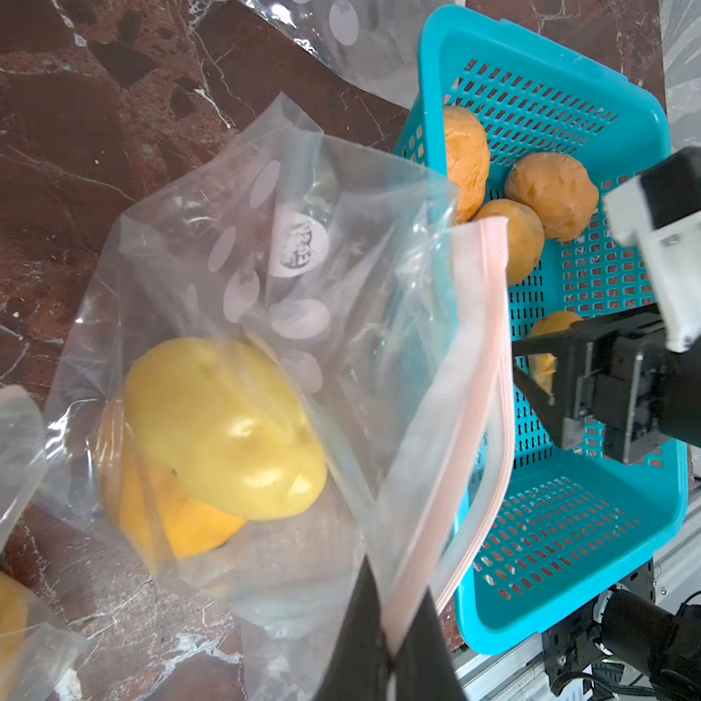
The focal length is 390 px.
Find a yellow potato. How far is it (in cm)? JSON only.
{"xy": [548, 183], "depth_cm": 33.6}
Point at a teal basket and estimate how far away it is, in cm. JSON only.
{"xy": [587, 517], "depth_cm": 34.5}
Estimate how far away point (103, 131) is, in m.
0.221
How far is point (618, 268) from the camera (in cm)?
36.7
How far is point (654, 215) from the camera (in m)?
0.200
